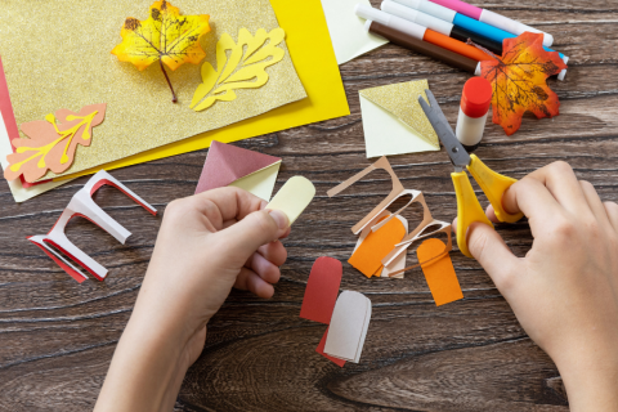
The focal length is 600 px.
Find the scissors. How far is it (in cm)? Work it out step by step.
Position in the image: (462, 180)
Endpoints: (429, 90), (492, 227)
Size in the image = √((492 - 429)² + (227 - 90)²) = 151 px
Actual size ≈ 11.1 cm
Depth = focal length × actual size / size in the image = 600 × 11.1 / 151 = 44.1 cm
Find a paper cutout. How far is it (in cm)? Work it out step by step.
Position in the image: (92, 215)
Endpoints: (58, 264), (120, 183)
Size in the image = √((120 - 58)² + (264 - 183)²) = 102 px
Actual size ≈ 8.4 cm
Depth = focal length × actual size / size in the image = 600 × 8.4 / 102 = 49.4 cm
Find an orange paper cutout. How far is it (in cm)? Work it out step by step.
Position in the image: (53, 142)
Endpoints: (4, 175), (106, 104)
Size in the image = √((106 - 4)² + (175 - 104)²) = 124 px
Actual size ≈ 10.8 cm
Depth = focal length × actual size / size in the image = 600 × 10.8 / 124 = 52.3 cm
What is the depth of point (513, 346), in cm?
44.9
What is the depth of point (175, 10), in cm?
53.1
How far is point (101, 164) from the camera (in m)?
0.514
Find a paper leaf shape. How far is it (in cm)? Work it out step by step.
Position in the image: (522, 80)
Endpoints: (510, 134), (532, 34)
Size in the image = √((532 - 510)² + (134 - 34)²) = 102 px
Actual size ≈ 8.5 cm
Depth = focal length × actual size / size in the image = 600 × 8.5 / 102 = 50.0 cm
